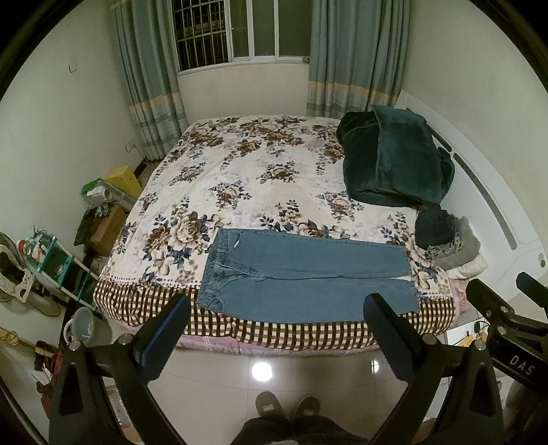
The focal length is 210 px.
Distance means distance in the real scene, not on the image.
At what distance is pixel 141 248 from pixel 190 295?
379 mm

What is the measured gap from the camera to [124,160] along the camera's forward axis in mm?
1605

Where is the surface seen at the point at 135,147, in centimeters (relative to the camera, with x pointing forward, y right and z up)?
(171.7, -152.5, 91.5)

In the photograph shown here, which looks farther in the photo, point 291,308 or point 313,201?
point 313,201

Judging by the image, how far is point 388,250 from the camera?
849 mm

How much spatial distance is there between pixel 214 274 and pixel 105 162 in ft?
5.53

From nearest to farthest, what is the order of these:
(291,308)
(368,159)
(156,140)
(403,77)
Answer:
(291,308), (368,159), (403,77), (156,140)

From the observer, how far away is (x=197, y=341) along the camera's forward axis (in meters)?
0.67

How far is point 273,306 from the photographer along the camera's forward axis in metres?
0.70

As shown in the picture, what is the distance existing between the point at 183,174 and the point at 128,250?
57.1cm

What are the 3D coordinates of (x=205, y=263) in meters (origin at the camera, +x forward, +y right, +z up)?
(0.794, -0.286, -0.121)

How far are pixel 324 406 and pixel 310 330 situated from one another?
595 millimetres

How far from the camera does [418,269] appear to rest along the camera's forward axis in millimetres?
783

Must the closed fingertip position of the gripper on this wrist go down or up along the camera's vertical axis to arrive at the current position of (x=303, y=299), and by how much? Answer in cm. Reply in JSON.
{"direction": "down", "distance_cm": 20.2}

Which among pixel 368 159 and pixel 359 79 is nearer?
pixel 368 159

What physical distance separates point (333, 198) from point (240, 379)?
1071 millimetres

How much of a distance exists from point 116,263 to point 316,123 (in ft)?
5.52

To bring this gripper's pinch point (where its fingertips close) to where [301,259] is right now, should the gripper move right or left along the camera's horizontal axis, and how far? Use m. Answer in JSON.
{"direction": "right", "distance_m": 0.098}

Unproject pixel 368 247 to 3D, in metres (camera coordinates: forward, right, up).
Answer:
(0.858, 0.400, -0.064)

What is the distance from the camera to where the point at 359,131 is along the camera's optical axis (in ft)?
3.42

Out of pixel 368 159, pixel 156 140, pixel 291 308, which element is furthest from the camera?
pixel 156 140

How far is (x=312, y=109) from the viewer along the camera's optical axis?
1660 millimetres

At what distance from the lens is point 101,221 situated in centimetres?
119.9

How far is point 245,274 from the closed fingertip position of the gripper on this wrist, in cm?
65.7

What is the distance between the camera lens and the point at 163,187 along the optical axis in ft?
3.56

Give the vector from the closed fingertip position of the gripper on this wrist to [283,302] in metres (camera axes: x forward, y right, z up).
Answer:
(0.576, 0.023, -0.211)
